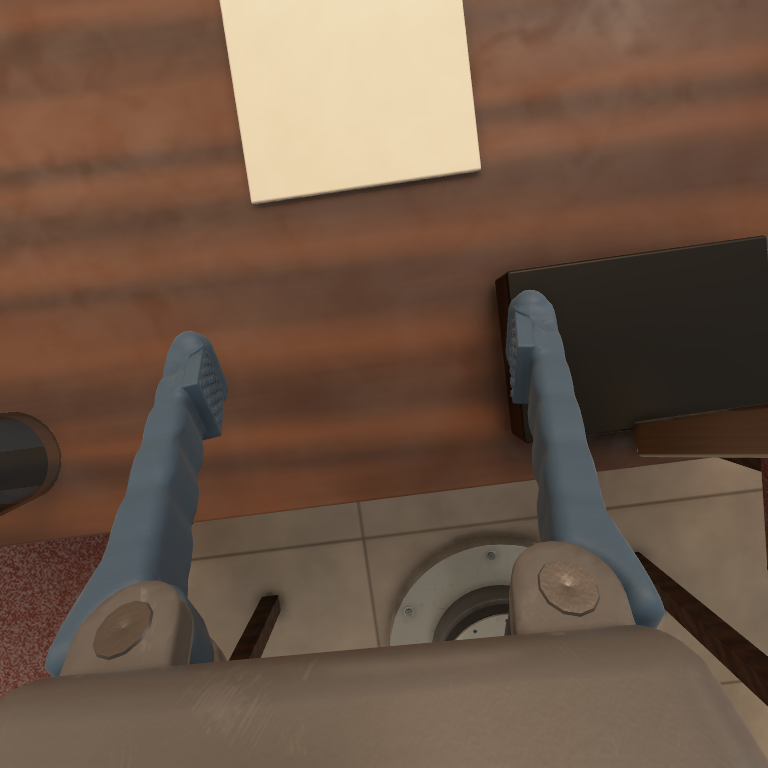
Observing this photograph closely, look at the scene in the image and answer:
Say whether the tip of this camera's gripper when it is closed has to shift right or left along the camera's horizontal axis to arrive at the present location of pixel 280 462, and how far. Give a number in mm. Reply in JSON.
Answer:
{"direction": "left", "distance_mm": 52}

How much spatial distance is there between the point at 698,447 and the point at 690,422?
1.0 cm

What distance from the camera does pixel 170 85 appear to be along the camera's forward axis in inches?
8.73

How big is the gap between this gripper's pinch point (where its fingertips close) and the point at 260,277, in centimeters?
9.3

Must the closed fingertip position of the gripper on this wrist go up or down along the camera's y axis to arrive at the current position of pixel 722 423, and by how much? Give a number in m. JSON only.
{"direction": "down", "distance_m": 0.033}

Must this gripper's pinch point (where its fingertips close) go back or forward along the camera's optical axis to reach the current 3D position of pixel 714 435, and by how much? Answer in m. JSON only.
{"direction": "back", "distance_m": 0.022}

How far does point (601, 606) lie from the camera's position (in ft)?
0.207

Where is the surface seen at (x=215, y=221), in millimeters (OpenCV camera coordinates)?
(-96, -93, 228)

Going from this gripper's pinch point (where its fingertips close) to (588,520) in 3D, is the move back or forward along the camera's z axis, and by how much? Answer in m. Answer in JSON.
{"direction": "back", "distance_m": 0.097}

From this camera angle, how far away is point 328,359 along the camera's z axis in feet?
0.764

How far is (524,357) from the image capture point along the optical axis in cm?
13.7

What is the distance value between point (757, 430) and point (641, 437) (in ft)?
0.219

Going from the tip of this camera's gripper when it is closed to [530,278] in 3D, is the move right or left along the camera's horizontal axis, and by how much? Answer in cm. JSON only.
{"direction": "right", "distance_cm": 8.4}

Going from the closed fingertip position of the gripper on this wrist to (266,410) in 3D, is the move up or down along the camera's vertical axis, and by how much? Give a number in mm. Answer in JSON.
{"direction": "down", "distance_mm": 34}

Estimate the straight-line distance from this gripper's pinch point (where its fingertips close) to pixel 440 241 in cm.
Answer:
9.1

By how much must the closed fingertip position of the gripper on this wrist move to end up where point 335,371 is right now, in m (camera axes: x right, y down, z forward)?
(-0.019, 0.011, 0.058)

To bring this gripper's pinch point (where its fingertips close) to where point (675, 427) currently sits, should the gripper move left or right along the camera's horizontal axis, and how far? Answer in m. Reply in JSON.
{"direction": "right", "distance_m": 0.137}

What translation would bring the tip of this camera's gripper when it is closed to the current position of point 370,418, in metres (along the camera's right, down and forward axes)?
(0.002, 0.038, 0.060)

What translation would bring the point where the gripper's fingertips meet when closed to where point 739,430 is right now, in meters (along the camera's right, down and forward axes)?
(0.136, 0.035, -0.034)
